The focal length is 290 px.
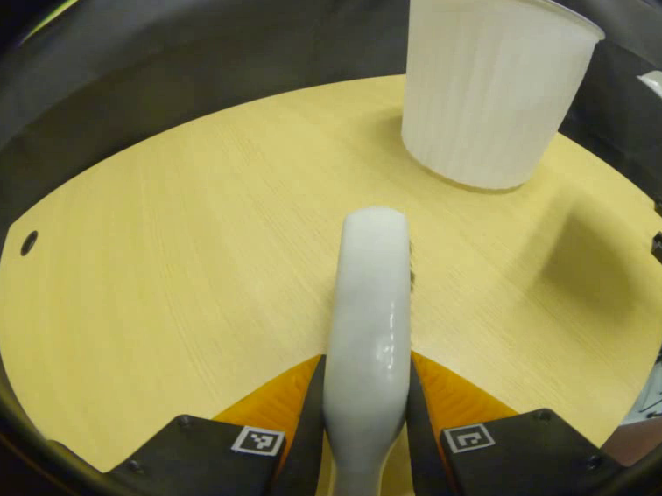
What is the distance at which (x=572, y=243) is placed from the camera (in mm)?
233

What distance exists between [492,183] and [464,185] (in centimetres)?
3.5

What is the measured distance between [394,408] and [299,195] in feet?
0.780

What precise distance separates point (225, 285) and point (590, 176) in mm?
588

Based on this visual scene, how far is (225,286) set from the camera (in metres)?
0.218

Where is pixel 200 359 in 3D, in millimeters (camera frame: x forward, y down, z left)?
(178, 96, 100)

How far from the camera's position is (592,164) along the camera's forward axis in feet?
1.129

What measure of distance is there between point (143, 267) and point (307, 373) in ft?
0.668

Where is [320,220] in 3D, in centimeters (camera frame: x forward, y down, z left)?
(26.0, -2.9, 1.0)

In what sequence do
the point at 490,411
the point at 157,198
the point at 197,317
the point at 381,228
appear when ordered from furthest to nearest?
the point at 157,198 → the point at 197,317 → the point at 381,228 → the point at 490,411

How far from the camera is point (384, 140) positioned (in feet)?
1.146

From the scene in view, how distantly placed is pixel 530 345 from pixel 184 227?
1.127 feet

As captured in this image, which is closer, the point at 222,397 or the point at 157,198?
the point at 222,397

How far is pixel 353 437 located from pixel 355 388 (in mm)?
28

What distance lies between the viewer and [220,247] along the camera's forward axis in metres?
0.241

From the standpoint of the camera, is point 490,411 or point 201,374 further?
point 201,374

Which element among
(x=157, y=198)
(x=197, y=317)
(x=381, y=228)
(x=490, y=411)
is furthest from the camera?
(x=157, y=198)

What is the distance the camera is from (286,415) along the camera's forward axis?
0.089 m

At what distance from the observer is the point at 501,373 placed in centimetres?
16.5

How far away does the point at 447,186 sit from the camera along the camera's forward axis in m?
0.294

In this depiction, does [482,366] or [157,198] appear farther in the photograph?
[157,198]

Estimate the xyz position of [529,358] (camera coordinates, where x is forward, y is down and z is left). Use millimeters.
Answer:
(167, 107, -157)

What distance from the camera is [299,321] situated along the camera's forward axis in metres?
0.201
